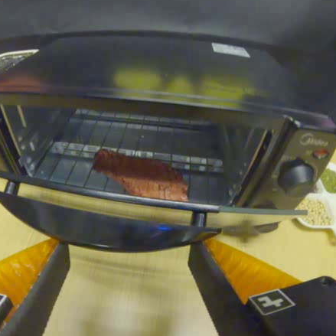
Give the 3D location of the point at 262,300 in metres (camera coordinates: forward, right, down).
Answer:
(0.077, 0.039, 0.060)

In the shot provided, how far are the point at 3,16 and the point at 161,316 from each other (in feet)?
2.207

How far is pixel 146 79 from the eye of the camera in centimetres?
19.3

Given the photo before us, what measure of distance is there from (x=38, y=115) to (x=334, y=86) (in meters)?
0.670

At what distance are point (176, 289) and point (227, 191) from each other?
5.75 inches

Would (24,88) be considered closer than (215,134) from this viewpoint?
Yes

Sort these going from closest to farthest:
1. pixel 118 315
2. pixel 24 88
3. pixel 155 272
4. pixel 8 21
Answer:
pixel 24 88
pixel 118 315
pixel 155 272
pixel 8 21

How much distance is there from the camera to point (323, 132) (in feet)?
0.554

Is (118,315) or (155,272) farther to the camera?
(155,272)

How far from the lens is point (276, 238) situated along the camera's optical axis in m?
0.304

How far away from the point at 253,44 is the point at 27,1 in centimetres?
50.1

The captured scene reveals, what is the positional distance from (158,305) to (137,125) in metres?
0.307

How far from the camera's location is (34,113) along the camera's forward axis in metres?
0.248

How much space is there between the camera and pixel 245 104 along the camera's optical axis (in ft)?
0.572

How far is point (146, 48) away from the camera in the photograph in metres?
0.266

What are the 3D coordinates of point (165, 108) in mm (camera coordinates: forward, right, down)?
(170, -2, -47)

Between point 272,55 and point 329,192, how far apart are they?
349 mm

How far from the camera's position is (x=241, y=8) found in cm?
38.5

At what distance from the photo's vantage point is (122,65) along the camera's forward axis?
215 millimetres

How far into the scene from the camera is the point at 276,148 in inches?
7.49

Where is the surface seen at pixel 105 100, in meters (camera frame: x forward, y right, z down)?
(0.168, -0.045, -0.056)

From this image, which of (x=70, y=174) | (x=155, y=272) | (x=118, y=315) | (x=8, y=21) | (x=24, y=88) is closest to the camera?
(x=24, y=88)

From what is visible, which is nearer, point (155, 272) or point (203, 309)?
point (203, 309)
